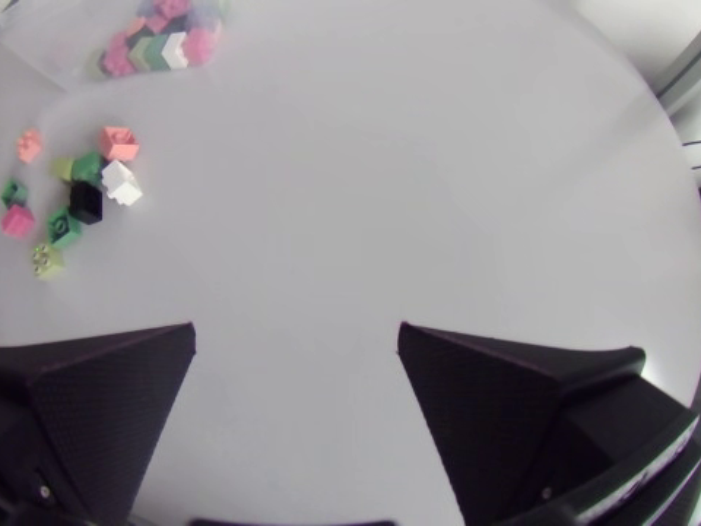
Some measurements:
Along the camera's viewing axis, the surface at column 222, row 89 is 11.2 in out.
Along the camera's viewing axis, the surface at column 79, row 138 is 10.5 in out.
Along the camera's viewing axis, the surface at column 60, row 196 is 10.0 in out.
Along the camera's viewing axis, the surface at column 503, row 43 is 12.8 in out.
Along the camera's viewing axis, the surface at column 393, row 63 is 11.9 in out.
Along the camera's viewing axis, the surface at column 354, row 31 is 12.2 in out.
